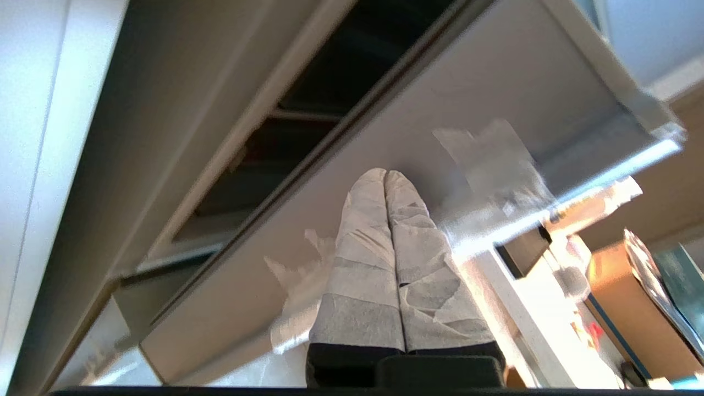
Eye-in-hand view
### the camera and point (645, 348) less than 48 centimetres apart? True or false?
false

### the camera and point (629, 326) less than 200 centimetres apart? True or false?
true

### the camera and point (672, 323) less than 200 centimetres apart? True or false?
true

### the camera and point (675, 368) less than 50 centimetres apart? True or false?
false

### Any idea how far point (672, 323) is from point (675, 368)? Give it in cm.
approx. 11.8 centimetres

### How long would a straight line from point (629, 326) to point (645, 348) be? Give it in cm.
approx. 6.2 centimetres

